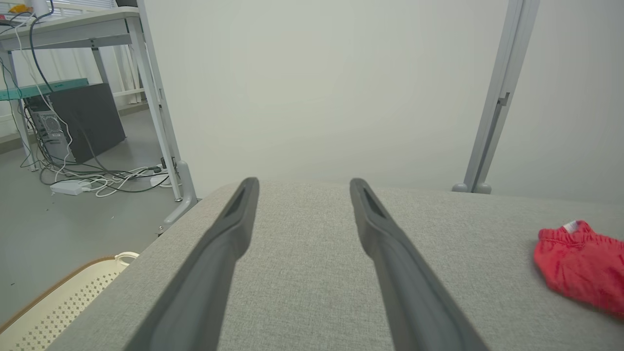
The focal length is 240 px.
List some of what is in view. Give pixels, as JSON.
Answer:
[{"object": "garment", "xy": [579, 263]}]

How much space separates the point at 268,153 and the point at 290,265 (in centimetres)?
54.6

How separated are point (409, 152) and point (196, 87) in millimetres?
681

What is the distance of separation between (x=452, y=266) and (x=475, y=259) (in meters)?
0.033

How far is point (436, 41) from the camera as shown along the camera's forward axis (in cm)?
55.4

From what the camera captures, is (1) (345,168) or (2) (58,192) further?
(2) (58,192)

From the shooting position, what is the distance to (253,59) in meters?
0.667

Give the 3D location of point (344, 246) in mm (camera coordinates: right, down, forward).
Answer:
(41, 99, 299)

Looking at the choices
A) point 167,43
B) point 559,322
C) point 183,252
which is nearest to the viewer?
point 559,322

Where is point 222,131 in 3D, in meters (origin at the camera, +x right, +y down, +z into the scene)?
(-0.300, -0.123, 0.789)

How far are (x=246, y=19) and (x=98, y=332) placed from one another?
27.27 inches

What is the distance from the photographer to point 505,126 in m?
0.608

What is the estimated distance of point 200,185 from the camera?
2.995 feet

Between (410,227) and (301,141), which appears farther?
(301,141)

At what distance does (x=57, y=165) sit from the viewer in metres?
1.371

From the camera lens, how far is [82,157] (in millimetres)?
1442

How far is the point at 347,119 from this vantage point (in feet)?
2.227

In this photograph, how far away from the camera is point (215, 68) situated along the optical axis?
70.1cm
